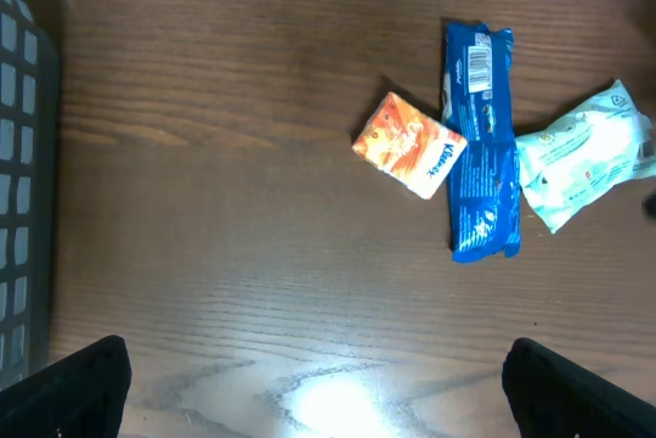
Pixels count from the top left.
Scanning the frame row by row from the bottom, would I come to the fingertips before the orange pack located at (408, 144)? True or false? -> True
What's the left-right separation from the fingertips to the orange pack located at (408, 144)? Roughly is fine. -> 7 cm to the right
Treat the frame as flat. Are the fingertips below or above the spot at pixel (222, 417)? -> Above
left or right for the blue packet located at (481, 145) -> Right
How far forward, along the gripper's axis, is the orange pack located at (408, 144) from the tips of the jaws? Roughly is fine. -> 22 cm
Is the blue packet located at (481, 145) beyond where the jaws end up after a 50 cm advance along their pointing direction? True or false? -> False
